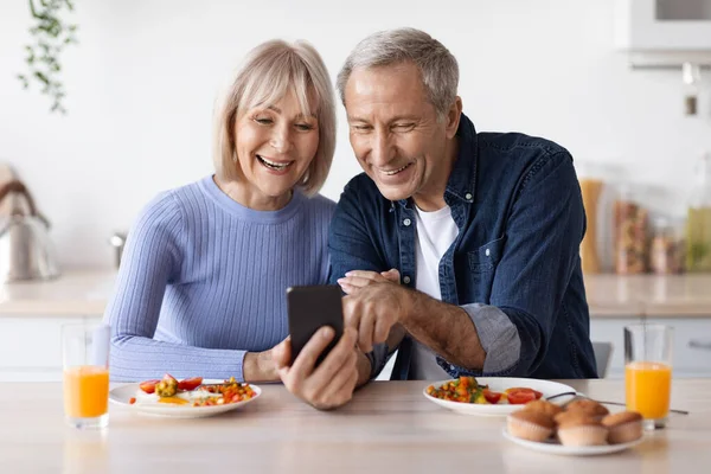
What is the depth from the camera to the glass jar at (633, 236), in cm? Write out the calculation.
Opposite edges: (631, 199), (631, 274)
True size across the view ≈ 25.4 cm
Size in pixels = 274 − 199 = 75 px
Focal length ≈ 980 px
Depth = focal length × true size ÷ size in pixels = 980 × 25.4 ÷ 75 = 331.9 cm
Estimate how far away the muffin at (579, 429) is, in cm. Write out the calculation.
Opposite edges: (556, 432), (607, 430)
True size across the view ≈ 6.6 cm
Size in pixels = √((607 − 556)² + (432 − 430)²) = 51 px
Depth = focal length × true size ÷ size in pixels = 980 × 6.6 ÷ 51 = 126.8 cm
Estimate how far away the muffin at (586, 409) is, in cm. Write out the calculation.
Opposite edges: (565, 404), (609, 412)
True size across the view ≈ 6.1 cm
Size in pixels = √((609 − 565)² + (412 − 404)²) = 45 px
Depth = focal length × true size ÷ size in pixels = 980 × 6.1 ÷ 45 = 132.8 cm
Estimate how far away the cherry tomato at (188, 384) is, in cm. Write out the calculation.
Opposite edges: (177, 386), (202, 382)
True size across the view ≈ 4.0 cm
Size in pixels = √((202 − 177)² + (386 − 382)²) = 25 px
Depth = focal length × true size ÷ size in pixels = 980 × 4.0 ÷ 25 = 156.8 cm
